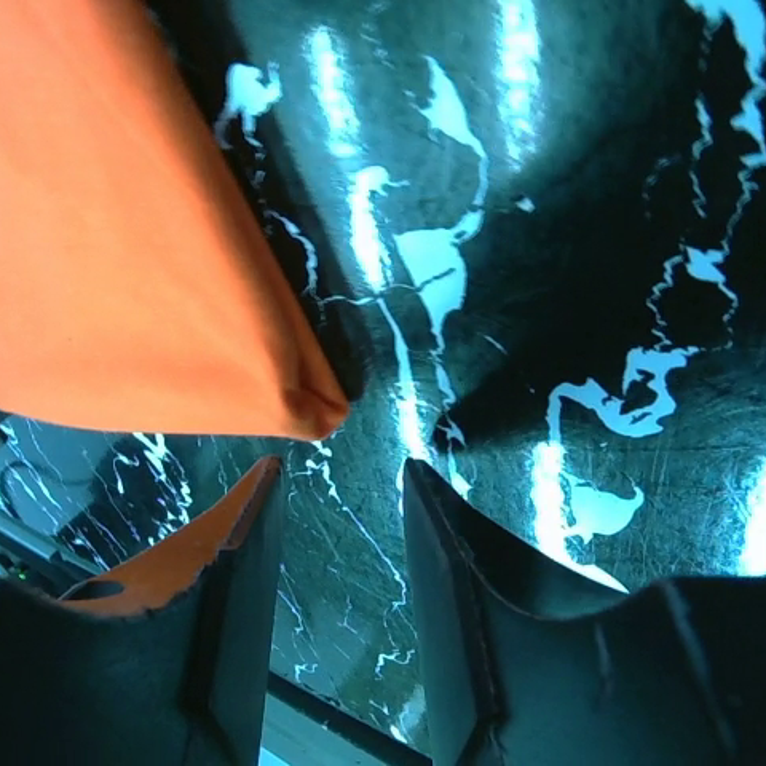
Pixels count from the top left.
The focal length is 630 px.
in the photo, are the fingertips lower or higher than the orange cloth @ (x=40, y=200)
lower

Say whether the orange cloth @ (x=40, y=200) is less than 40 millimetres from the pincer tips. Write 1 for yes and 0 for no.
0

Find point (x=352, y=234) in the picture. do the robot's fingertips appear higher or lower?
lower

